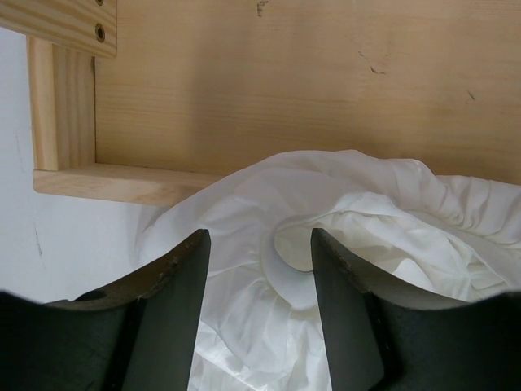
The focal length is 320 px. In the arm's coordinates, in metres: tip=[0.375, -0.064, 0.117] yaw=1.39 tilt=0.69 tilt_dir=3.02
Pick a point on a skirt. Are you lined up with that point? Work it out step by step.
Skirt: at (342, 212)
Where the gripper would land, going straight down: (261, 216)
Offset right in the image: about 0.045 m
Offset up in the image: about 0.002 m
Image right, in the arm's axes = (cos(yaw), sin(yaw)) = (cos(1.39), sin(1.39)) = (0.180, 0.984)
Image up, in the arm's axes = (-sin(yaw), cos(yaw)) = (-0.984, 0.180)
Move = offset right * image right + offset up * image up = 0.045 * (0.180, 0.984) + 0.002 * (-0.984, 0.180) = (0.006, 0.045) m
Goal = tip + move = (0.375, -0.064) + (0.006, 0.045) = (0.381, -0.019) m
Length of the move = sqrt(0.006^2 + 0.045^2) = 0.045 m
Lined up (within 0.02 m)? 0.045 >= 0.02, so no
